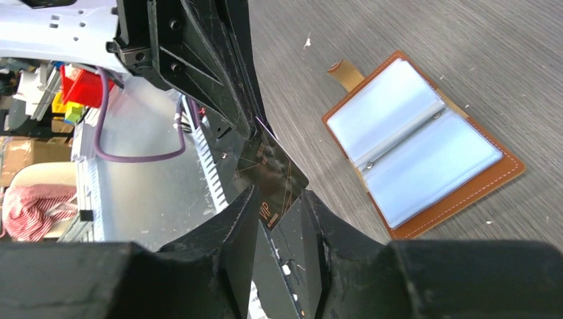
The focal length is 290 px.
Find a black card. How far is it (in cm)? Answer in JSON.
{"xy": [266, 169], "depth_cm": 18.5}
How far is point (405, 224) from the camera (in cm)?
22.6
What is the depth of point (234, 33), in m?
0.163
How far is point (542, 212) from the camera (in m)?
0.199
